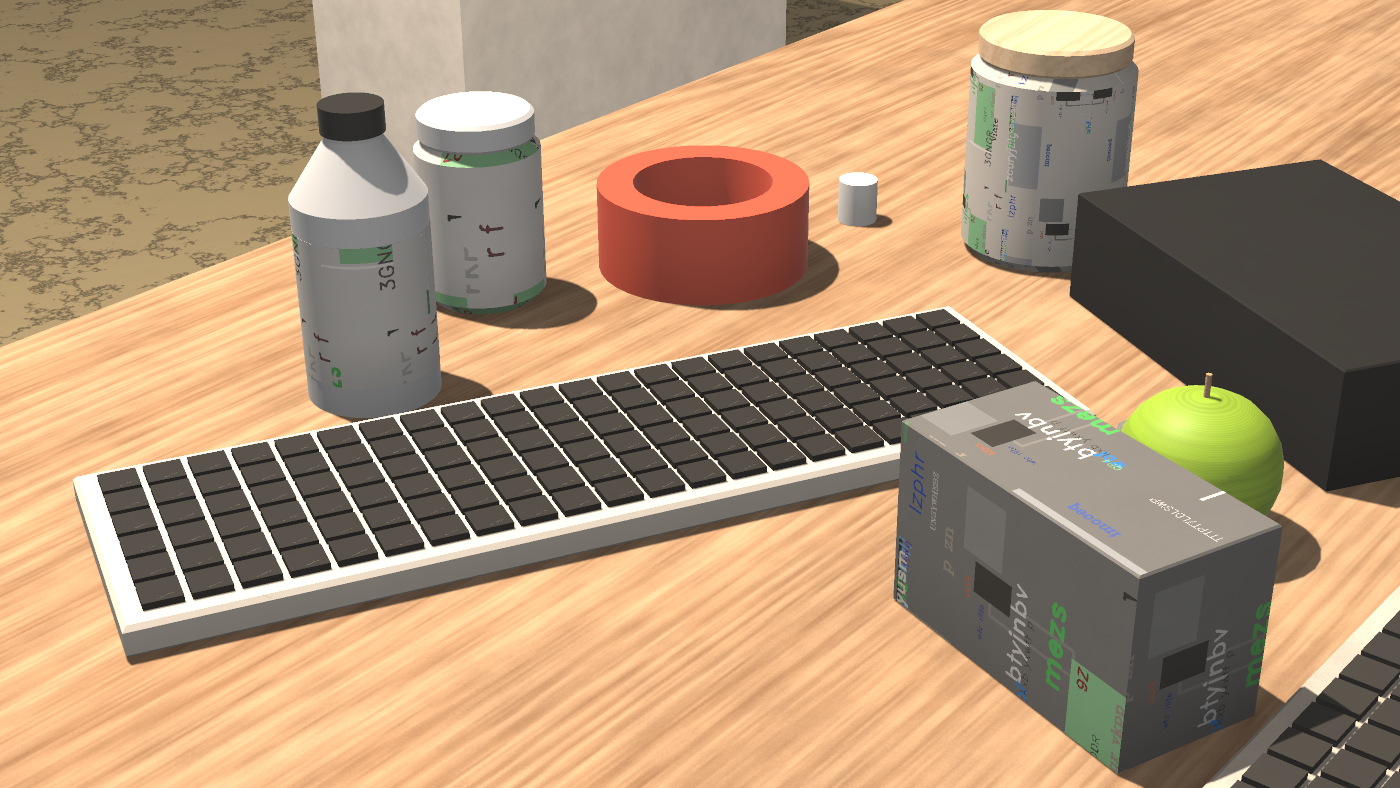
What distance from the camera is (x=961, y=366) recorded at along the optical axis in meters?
0.923

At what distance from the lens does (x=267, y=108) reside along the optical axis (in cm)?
430.7

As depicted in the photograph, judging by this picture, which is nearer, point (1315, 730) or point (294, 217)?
point (1315, 730)

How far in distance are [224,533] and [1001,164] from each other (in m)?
0.470

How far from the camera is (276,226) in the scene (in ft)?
12.083

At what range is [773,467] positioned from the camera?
839mm

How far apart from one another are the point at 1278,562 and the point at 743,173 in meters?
0.408

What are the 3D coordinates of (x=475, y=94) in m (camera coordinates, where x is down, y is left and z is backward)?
(-0.156, 0.117, -1.018)

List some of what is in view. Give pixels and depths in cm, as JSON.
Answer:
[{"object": "box", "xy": [1084, 571], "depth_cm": 66.2}]

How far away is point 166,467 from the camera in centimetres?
83.8

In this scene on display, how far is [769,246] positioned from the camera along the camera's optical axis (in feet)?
3.368

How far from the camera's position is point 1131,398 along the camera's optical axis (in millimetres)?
930

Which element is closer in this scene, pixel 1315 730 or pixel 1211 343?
pixel 1315 730

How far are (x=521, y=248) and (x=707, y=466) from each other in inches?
8.72

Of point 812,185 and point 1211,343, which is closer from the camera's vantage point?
point 1211,343

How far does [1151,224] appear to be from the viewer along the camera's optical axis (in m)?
0.970

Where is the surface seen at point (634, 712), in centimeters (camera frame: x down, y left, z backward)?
(11.5, 2.4, -70.8)

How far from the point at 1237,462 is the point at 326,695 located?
1.194ft
